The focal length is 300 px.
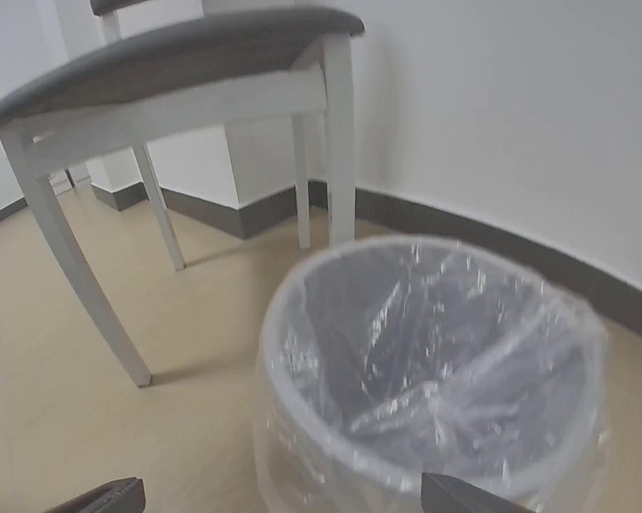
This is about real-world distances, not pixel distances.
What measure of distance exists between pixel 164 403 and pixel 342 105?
0.459 meters

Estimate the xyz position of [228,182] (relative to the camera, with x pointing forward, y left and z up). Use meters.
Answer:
(0.786, 0.238, 0.203)

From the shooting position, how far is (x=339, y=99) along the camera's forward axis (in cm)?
28.3

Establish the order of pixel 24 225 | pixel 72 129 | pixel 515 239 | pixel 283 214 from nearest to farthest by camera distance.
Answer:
pixel 72 129 < pixel 515 239 < pixel 283 214 < pixel 24 225

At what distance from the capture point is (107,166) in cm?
113.5

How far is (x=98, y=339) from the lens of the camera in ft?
1.686

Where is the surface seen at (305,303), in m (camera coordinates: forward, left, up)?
(0.234, 0.012, -0.036)

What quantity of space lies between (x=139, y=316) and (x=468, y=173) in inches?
31.10

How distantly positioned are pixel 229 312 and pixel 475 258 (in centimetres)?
45.9

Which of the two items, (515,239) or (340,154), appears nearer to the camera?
(340,154)

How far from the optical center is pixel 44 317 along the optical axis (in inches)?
23.29

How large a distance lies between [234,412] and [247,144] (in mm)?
647

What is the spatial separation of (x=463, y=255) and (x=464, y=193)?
48.8cm

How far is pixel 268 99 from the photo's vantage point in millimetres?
272

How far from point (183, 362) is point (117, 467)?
0.206m

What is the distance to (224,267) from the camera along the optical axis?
72.2cm

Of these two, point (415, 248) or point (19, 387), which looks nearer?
point (415, 248)

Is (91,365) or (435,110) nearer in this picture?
(91,365)

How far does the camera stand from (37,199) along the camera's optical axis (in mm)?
251

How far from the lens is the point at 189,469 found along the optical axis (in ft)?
0.971

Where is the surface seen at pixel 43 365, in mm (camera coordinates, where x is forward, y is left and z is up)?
(448, 587, -200)

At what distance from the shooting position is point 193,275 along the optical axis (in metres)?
0.700

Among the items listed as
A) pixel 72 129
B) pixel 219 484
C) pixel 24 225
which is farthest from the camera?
pixel 24 225
